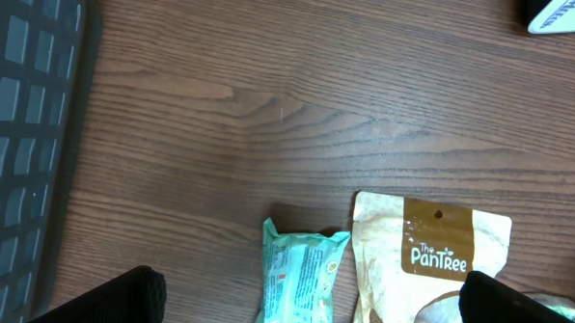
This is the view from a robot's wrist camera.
Prompt: Counting objects from the left edge of the photo, would the PanTree pouch at <423, 241> be counted before the teal packet at <301, 255>?
Response: No

Prompt: Suppose the picture is reflected across a vertical line. Would the teal packet at <301, 255> then sit to the left or right of the PanTree pouch at <423, 241>?
Response: Right

